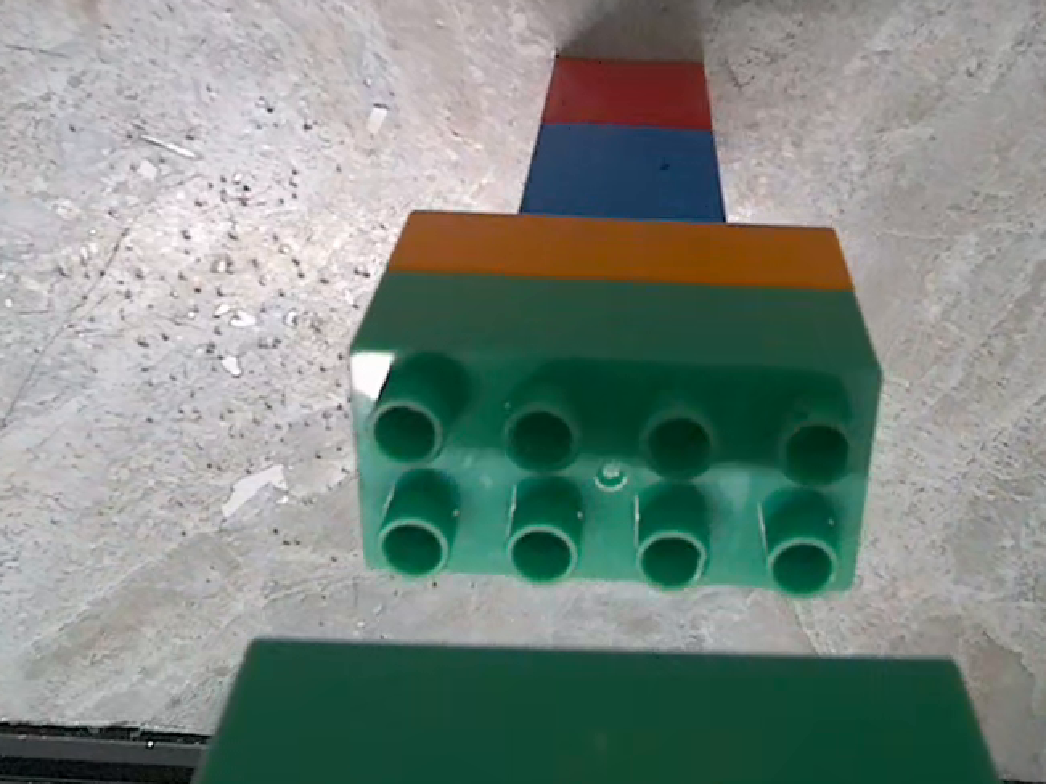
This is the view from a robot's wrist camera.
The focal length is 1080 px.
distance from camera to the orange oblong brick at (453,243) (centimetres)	15.1
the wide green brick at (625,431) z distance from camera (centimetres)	13.0
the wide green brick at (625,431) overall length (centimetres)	6.1
